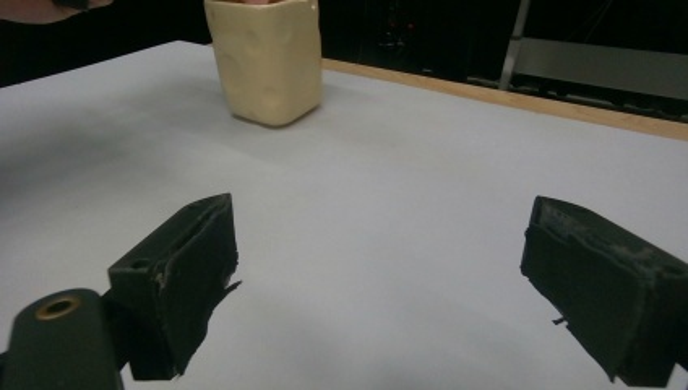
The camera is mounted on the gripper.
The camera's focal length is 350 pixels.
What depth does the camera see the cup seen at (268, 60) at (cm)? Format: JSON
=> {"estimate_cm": 30.3}
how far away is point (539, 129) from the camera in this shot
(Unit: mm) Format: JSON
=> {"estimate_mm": 340}
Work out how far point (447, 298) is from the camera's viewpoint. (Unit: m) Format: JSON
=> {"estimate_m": 0.189}
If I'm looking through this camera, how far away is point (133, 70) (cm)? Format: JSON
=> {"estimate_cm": 50.2}
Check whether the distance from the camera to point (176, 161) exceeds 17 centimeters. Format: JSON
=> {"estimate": true}
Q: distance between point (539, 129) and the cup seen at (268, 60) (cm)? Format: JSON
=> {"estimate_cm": 26.2}
